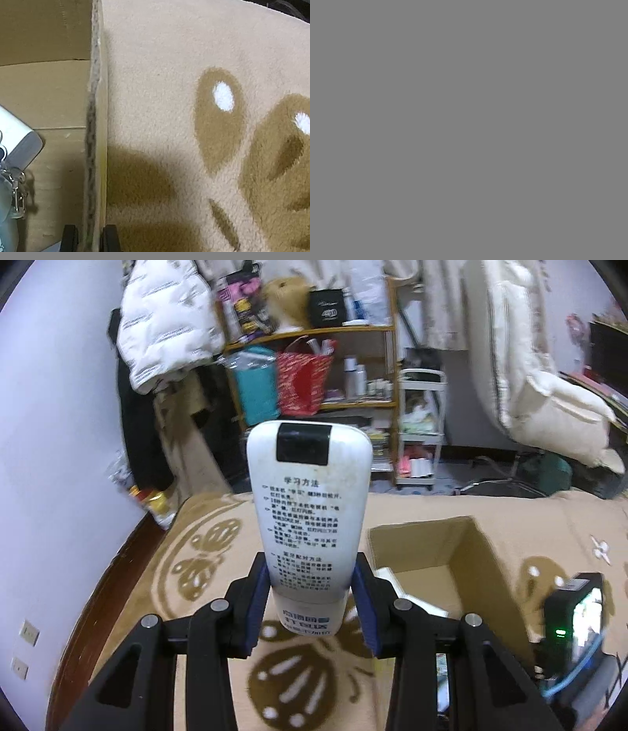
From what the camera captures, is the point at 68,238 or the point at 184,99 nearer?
the point at 68,238

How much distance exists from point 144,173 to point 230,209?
0.204 ft

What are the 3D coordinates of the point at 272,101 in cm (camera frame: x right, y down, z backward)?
(10.5, -2.4, -22.5)

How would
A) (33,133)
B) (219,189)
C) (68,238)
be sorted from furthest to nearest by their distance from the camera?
(219,189), (33,133), (68,238)

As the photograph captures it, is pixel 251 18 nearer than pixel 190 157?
No

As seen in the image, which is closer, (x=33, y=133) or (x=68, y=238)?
(x=68, y=238)

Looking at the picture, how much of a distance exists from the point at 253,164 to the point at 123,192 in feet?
0.31

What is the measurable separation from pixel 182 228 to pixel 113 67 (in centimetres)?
14.2

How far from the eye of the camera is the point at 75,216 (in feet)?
0.50

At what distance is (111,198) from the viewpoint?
0.16m

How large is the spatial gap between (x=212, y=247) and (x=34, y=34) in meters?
0.20

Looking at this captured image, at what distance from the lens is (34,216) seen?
0.486 feet

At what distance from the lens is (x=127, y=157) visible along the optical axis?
181 mm

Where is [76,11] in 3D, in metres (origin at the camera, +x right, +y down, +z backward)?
(-0.051, -0.084, -0.177)

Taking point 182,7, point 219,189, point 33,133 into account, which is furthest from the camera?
point 182,7

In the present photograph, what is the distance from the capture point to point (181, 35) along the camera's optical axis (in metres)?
0.27

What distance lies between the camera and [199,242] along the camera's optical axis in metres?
0.15

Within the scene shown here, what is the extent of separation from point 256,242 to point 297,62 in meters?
0.20

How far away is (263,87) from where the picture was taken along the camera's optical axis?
23.5 cm

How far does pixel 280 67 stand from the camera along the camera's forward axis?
25.6 centimetres

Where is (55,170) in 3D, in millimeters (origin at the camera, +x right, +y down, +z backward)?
(-64, 29, -167)

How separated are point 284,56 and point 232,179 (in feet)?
0.56

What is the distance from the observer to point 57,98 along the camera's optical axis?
0.20 meters
